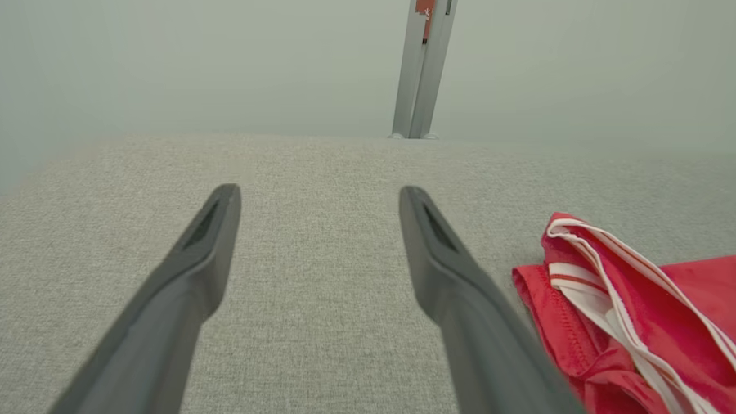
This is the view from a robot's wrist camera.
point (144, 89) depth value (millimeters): 680
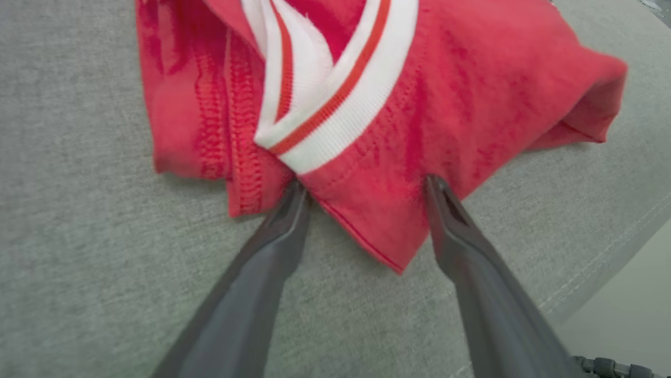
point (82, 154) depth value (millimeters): 94
